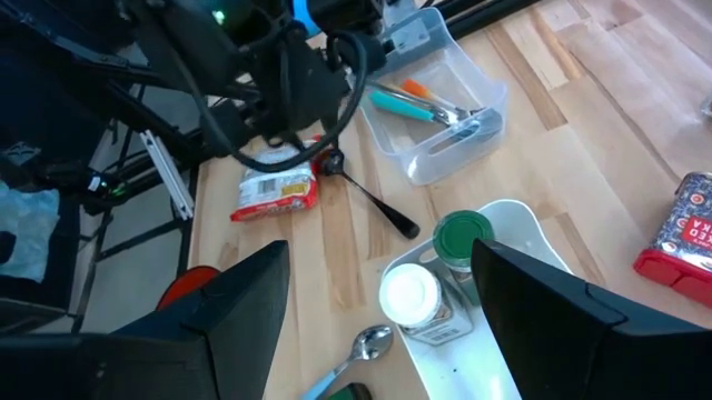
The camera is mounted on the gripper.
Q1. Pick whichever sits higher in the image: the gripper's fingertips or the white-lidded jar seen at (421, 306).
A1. In the image, the gripper's fingertips appear higher than the white-lidded jar seen at (421, 306).

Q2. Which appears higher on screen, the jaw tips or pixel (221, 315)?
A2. In the photo, the jaw tips appear higher than pixel (221, 315).

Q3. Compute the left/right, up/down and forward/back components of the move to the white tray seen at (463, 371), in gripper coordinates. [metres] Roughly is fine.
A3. You'd move 0.09 metres right, 0.20 metres down and 0.15 metres forward.

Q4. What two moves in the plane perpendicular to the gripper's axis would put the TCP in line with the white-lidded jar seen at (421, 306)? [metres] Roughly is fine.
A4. Move 0.04 metres right and 0.10 metres down.

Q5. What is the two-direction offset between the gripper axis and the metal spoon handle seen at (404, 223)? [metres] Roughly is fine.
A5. You'd move 0.05 metres right and 0.12 metres down.

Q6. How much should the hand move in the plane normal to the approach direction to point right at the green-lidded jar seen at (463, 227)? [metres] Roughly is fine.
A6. You'd move 0.07 metres right and 0.06 metres down.

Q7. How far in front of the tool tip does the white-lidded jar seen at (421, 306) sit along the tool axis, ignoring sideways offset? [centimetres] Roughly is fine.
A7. 11 centimetres.

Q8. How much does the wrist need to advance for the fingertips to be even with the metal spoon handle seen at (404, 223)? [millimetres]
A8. 278 millimetres.

